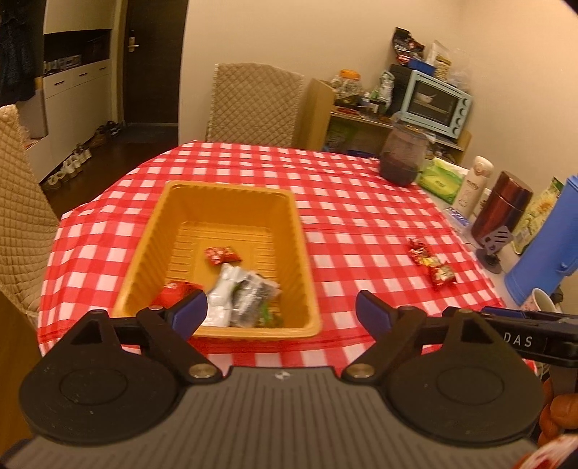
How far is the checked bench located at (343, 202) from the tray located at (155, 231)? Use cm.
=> 40.7 centimeters.
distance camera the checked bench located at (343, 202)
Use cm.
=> 59.4 centimeters.
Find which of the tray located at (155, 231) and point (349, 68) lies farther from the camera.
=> Point (349, 68).
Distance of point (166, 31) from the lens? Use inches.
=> 86.8 inches.
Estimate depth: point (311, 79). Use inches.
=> 53.4 inches.
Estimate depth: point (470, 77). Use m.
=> 1.114 meters.
